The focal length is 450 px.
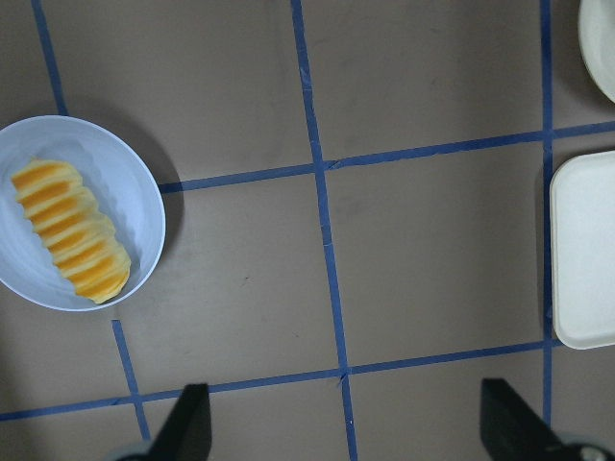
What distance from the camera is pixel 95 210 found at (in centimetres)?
45.1

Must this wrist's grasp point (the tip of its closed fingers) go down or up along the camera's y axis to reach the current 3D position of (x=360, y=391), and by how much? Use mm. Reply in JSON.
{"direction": "down", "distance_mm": 133}

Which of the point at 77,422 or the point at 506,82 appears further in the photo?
the point at 77,422

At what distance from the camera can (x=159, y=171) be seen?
46.3cm

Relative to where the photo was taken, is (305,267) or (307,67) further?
(305,267)

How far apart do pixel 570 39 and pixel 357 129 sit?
22.4 cm

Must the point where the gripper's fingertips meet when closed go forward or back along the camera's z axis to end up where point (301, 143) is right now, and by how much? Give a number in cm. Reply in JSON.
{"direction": "forward", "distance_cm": 29.7}

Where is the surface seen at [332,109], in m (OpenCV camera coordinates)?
(0.023, -0.121, 0.449)

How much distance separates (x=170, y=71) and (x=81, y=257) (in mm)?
202

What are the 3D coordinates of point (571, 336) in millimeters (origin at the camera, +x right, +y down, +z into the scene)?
(302, 123, 514)

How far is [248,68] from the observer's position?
0.438 metres

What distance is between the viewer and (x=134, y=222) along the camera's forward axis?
1.554 ft

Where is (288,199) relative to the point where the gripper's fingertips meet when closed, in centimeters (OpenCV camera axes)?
(-3.4, -9.1, 31.1)

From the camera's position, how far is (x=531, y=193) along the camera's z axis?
474 millimetres

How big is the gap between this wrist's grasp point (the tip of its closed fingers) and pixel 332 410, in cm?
40.8

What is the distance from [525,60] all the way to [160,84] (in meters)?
0.360

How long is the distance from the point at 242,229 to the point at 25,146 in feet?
0.755

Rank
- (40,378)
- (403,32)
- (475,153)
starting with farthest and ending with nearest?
(40,378), (475,153), (403,32)

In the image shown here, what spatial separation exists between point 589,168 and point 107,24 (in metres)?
0.506

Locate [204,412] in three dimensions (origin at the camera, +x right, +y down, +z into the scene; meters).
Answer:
(-0.033, 0.057, 0.139)

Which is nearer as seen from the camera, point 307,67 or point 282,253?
point 307,67

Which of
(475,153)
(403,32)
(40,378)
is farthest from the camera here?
(40,378)

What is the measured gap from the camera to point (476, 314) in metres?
0.508

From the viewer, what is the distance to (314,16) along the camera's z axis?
1.401 ft

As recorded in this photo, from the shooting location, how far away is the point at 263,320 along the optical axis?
50.5 centimetres

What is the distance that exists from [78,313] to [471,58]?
498 millimetres

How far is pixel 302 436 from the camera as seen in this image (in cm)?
54.4
